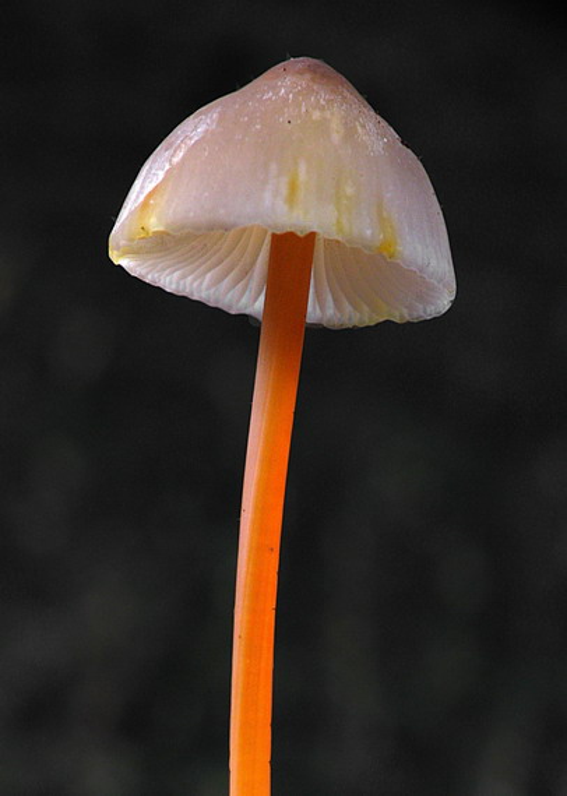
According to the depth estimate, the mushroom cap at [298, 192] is 0.070 m from the camera.
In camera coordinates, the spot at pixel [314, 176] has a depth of 0.070 m.
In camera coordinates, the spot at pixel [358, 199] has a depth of 0.071 m.
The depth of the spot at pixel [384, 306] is 0.092 m.
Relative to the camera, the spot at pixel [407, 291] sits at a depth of 0.089 m.
